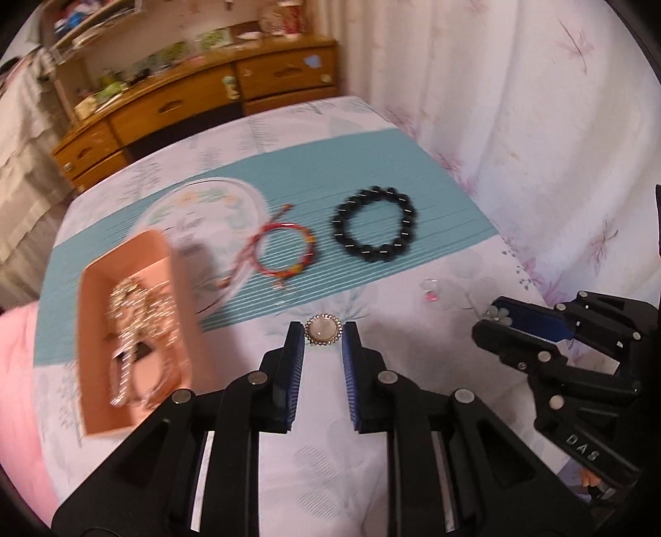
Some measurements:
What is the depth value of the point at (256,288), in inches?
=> 9.5 in
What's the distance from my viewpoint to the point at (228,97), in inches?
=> 30.9 in
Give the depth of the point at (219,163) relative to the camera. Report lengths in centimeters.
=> 36.1 cm
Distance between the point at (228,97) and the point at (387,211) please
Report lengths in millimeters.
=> 879 mm
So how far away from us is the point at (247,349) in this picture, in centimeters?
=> 21.0 cm
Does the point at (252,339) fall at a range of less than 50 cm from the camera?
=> Yes
